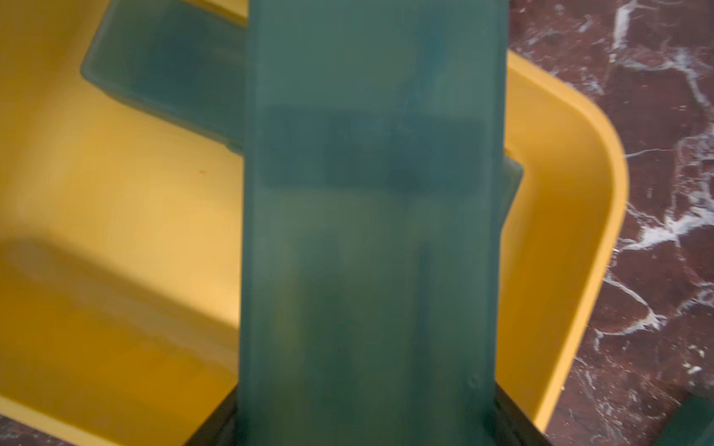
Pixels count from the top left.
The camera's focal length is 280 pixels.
Depth estimate for the yellow storage box at (580, 213), please. No need to be exact. Say it as you would aloud. Sixteen centimetres
Who's closer to the camera, pixel (138, 69) or pixel (364, 175)? Pixel (364, 175)
How much farther away does pixel (176, 40) sit than the dark green pencil case at (372, 187)? No need to be exact. Say it as you would aloud. Ten centimetres
